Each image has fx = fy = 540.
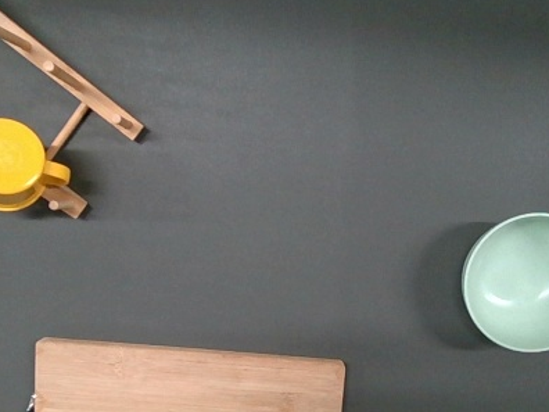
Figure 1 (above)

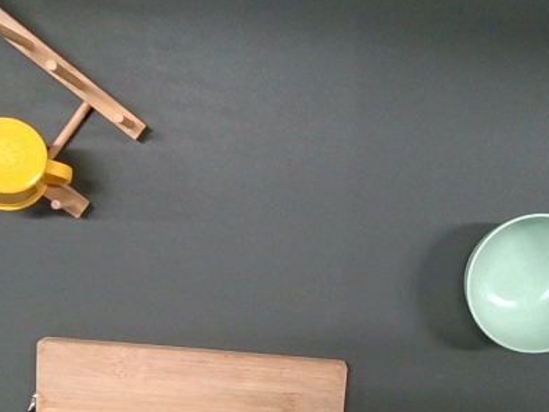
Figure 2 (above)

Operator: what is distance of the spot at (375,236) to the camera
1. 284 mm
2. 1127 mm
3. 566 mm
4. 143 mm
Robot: 3.
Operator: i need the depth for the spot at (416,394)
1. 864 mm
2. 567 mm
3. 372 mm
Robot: 2.
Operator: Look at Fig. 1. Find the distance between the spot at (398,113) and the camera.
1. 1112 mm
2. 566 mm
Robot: 2.
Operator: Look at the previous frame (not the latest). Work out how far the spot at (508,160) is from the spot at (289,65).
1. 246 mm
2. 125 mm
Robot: 1.
